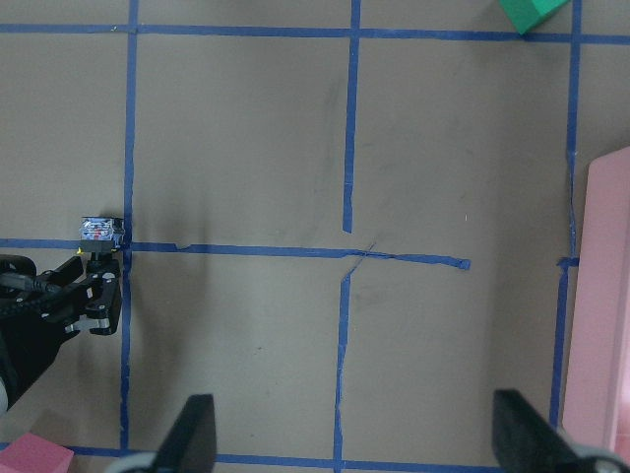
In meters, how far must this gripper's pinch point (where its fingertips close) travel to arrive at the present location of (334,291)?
0.342

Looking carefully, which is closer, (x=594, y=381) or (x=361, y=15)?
(x=594, y=381)

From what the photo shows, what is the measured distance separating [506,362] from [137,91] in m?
0.500

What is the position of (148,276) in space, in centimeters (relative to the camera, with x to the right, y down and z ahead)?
(-18.7, 4.3, 50.8)

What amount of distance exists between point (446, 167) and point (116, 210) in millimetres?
364

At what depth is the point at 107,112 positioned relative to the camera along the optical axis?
0.500 meters

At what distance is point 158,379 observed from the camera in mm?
513

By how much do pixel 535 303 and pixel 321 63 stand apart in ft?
1.139

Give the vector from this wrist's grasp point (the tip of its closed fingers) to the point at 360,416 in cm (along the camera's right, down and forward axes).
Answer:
(3.7, 14.0, 34.7)

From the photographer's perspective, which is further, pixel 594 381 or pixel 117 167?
pixel 117 167

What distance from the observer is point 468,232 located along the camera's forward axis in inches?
19.46

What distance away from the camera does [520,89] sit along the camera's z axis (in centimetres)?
48.5

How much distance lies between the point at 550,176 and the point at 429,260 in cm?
15.7

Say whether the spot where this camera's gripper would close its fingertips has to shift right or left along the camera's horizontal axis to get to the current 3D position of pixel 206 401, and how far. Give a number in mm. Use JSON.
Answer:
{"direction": "left", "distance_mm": 46}

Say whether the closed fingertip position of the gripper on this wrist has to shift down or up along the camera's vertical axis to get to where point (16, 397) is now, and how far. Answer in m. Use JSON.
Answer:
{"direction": "down", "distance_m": 0.062}

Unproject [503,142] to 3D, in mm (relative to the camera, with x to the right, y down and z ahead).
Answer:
(200, -102, 488)

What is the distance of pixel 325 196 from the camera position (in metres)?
0.497

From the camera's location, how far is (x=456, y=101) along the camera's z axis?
0.488m

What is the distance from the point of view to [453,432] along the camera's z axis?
505mm

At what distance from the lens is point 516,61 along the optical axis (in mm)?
483

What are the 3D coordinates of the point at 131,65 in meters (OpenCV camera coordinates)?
(-0.201, -0.188, 0.497)

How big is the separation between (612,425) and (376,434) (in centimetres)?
22.9

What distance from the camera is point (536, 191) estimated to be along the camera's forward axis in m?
0.490

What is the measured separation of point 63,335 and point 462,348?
0.392 meters
